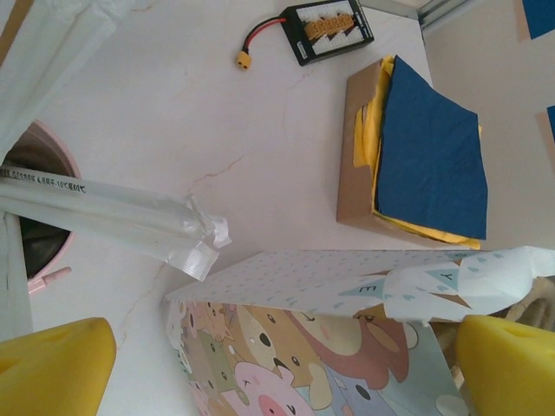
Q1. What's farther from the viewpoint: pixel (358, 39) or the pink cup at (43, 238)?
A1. pixel (358, 39)

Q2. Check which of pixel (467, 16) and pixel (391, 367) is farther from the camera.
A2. pixel (467, 16)

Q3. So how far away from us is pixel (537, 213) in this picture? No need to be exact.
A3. 56 cm

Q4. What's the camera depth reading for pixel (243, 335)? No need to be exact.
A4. 19 cm

